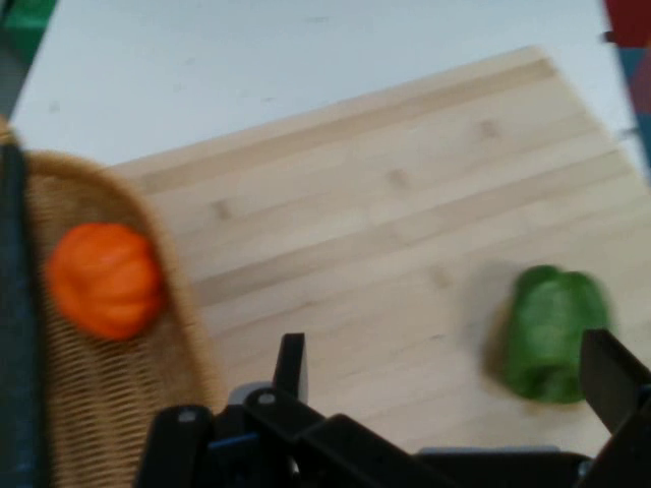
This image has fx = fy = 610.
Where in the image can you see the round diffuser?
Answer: not found
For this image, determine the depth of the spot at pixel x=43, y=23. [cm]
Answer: about 79.9 centimeters
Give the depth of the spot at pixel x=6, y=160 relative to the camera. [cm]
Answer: about 44.8 centimeters
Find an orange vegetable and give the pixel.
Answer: x=105, y=280
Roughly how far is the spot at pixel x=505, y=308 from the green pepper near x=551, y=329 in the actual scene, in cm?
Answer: about 7.2 centimeters
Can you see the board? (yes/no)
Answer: yes
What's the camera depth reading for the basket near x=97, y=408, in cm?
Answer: about 43.3 centimeters
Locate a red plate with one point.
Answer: can't see any red plate
